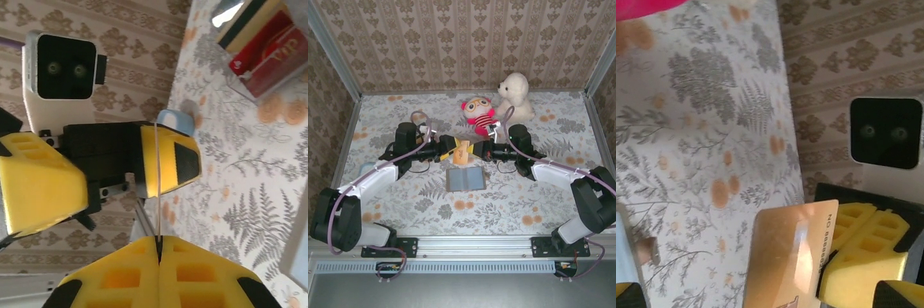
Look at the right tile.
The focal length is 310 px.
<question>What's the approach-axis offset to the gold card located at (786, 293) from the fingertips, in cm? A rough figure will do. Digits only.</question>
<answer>1</answer>
